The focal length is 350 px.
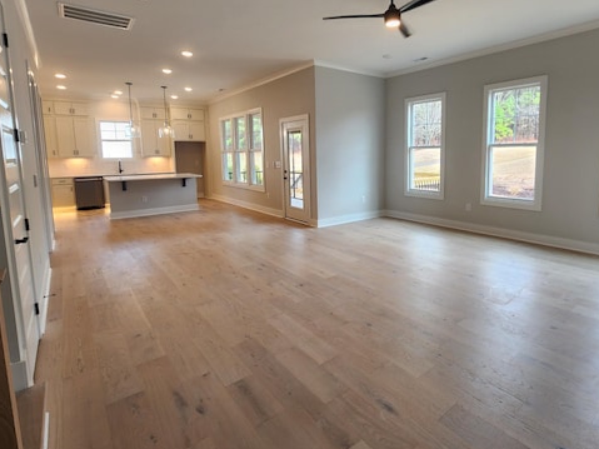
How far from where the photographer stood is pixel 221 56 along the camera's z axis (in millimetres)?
5576

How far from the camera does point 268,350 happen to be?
2.50 meters

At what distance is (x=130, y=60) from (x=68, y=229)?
3258mm

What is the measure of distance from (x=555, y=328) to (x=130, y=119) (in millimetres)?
9876

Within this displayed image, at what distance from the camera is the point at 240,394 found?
210 centimetres

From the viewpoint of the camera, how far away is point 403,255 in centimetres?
442

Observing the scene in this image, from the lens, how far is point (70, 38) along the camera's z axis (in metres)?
4.77

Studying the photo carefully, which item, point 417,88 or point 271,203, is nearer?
point 417,88

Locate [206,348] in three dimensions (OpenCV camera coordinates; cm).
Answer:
(-63, 85, 259)

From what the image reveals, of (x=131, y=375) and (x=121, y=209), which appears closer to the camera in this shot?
(x=131, y=375)

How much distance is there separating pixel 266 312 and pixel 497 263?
111 inches

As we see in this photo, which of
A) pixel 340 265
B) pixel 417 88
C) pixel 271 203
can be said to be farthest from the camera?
pixel 271 203

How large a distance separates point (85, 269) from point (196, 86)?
526 cm

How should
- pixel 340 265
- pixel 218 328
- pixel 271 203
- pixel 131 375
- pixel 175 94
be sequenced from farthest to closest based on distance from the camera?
pixel 175 94 → pixel 271 203 → pixel 340 265 → pixel 218 328 → pixel 131 375

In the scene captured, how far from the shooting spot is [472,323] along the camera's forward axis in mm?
2681

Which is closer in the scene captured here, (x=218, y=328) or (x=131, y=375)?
(x=131, y=375)

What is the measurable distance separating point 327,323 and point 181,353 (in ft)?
3.48

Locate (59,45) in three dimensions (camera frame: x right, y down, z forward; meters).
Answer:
(-3.37, -2.56, 5.11)

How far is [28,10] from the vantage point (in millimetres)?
3874

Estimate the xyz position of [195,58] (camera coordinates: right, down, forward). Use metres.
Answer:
(-1.66, -2.72, 5.66)

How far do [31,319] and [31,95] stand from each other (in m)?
3.29

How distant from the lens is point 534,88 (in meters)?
4.55

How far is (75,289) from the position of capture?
381cm
